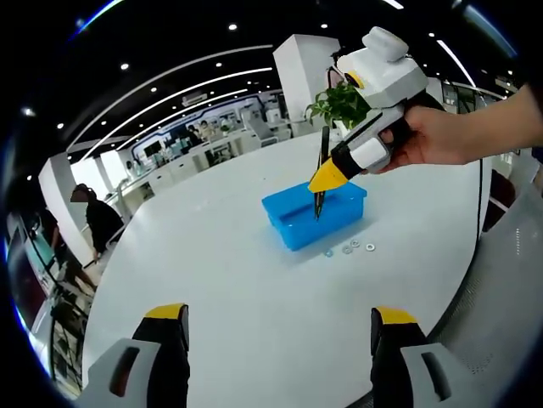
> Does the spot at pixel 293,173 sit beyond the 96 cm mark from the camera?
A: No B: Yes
A
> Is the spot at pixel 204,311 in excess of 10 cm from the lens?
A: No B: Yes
B
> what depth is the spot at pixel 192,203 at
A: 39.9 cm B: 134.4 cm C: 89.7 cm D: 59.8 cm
D
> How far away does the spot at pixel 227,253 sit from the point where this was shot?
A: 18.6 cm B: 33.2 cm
B
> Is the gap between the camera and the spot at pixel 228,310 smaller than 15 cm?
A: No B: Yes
A
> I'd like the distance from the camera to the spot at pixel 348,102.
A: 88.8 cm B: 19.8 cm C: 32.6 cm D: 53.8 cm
D
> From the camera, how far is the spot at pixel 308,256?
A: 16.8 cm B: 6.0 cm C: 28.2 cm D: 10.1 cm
C
